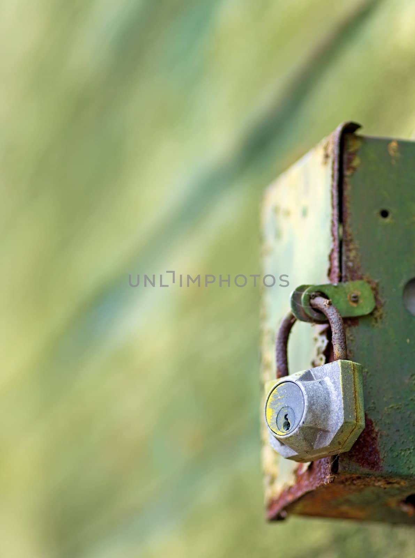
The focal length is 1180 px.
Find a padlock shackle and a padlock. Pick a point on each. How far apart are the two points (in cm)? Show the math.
Padlock shackle: at (292, 320), depth ≈ 60.0 cm
Padlock: at (315, 398), depth ≈ 54.5 cm
Offset in the image plane ≈ 3.5 cm
Depth offset = 60.0 - 54.5 = 5.5 cm
Total distance = √(offset in the image plane² + depth offset²) = √(3.5² + 5.5²) = 6.5 cm
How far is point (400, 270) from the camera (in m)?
0.60
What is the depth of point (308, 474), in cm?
59.3
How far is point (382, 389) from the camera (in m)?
0.58
